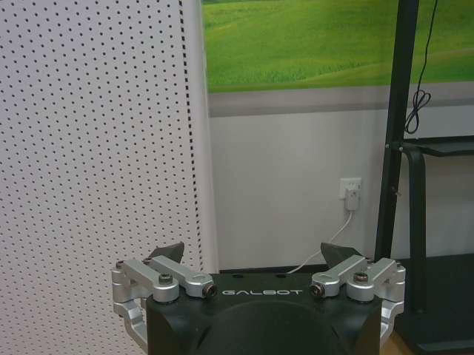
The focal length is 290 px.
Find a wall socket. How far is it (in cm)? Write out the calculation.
Pixel: (348, 183)
Edge pixels: (339, 188), (361, 188)
Span in pixels = 361 - 339 = 22 px
Actual span ≈ 8.1 cm
Depth = focal length × actual span / span in pixels = 290 × 8.1 / 22 = 106.8 cm
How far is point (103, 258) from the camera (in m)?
0.607
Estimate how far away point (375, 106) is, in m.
1.054
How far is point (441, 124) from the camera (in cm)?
107.9
